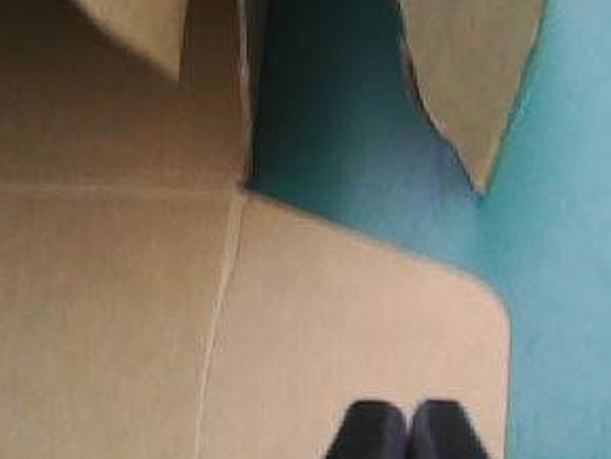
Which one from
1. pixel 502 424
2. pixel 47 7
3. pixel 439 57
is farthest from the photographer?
pixel 47 7

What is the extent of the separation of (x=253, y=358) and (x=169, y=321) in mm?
32

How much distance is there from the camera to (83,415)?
0.349m

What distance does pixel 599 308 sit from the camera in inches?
12.82

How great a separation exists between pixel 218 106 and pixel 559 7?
12.5cm

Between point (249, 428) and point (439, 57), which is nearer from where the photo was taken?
point (439, 57)

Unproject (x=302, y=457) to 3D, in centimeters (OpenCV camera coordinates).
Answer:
(-0.1, 7.2, 33.0)

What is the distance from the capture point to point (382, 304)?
339 mm

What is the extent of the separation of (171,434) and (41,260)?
0.078 metres

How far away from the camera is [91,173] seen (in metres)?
0.374

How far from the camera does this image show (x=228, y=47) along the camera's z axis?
1.238 ft

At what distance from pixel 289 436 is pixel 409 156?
101 millimetres

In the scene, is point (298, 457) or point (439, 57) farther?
point (298, 457)

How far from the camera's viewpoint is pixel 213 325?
0.349 m

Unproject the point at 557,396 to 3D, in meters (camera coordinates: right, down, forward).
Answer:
(0.078, 0.052, 0.320)

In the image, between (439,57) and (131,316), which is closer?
(439,57)

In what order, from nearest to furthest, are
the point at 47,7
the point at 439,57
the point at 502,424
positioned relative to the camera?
the point at 439,57 < the point at 502,424 < the point at 47,7

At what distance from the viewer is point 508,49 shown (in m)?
0.325

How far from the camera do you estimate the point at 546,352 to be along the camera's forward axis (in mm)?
325

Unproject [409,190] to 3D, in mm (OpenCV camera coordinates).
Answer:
(35, -13, 350)

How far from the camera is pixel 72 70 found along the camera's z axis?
0.388 meters

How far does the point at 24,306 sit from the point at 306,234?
0.325 feet

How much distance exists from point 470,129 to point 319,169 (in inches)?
2.67
